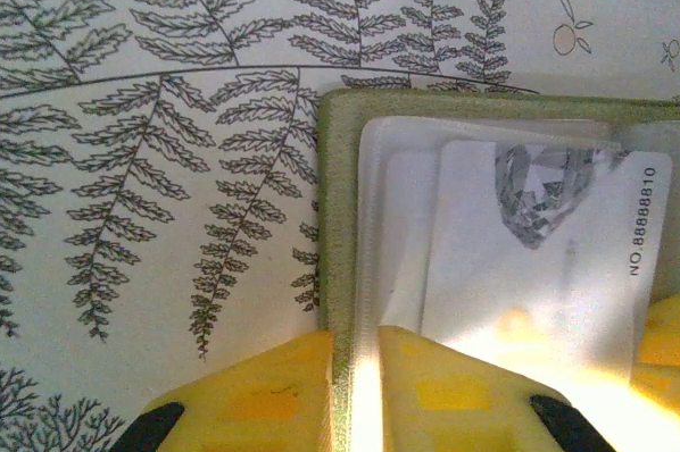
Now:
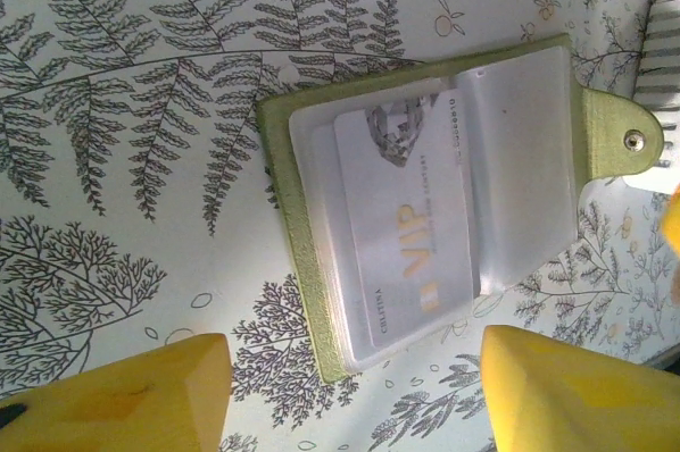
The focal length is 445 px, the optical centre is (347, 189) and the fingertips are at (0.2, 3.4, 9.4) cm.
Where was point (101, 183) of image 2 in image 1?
[13, 282]
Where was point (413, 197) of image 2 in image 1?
[538, 300]
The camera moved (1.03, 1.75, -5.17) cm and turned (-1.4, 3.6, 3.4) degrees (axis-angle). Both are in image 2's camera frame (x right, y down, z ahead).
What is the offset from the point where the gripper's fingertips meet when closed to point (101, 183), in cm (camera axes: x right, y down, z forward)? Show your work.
In image 1: (13, 282)
Lens distortion: small
Without the rotation = (13, 282) rotated by (1.4, -3.6, -3.4) degrees = (-25, 296)
Parallax in x = -25 - 101 = -126 px
Pixels from centre = -25 - 347 = -372 px
Depth = (focal length * move right - pixels from centre * move ahead) / parallax = (445 * 1.03 - (-372) * (-5.17)) / (-126) = (458.35 - 1923.24) / (-126) = -1464.89 / (-126) = 11.6 cm
Right of the camera = (x - centre x) * depth / focal length = (101 - 347) * 11.6 / 445 = -6.4 cm
Down from the camera = (y - centre y) * depth / focal length = (183 - 189) * 11.6 / 445 = -0.2 cm
Offset = (right, down, depth) - fingertips = (-6.4, -0.2, 11.6) - (0.2, 3.4, 9.4) = (-6.6, -3.6, 2.2) cm
Between the fingers? no
